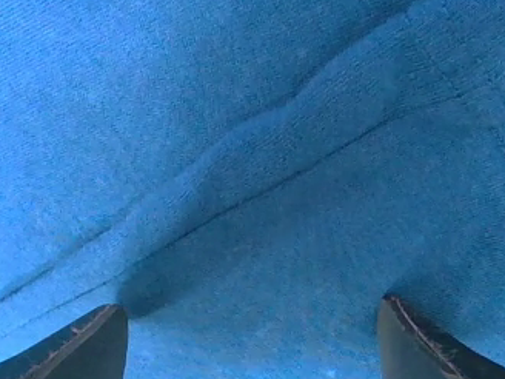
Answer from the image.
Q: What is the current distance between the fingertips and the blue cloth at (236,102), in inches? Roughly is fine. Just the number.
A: 2
